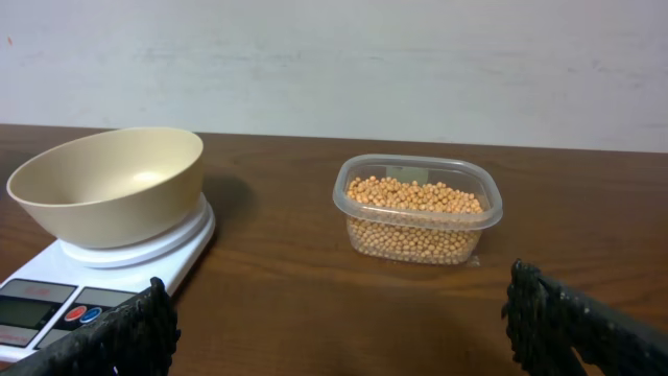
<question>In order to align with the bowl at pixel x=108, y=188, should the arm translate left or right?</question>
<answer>left</answer>
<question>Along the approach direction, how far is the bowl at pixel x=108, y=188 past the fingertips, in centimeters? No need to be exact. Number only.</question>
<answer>28</answer>
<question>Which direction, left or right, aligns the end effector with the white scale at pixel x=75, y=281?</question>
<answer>left</answer>
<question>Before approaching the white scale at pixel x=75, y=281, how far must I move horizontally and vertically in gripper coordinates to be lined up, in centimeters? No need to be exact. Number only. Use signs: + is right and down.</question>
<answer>-23, 13</answer>
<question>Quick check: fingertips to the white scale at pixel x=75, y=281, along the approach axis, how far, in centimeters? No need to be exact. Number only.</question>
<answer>17</answer>
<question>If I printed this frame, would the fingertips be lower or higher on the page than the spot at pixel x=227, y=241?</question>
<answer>lower</answer>
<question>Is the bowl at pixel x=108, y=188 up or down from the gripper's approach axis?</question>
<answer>down</answer>
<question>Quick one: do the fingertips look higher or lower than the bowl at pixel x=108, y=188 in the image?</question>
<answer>lower</answer>
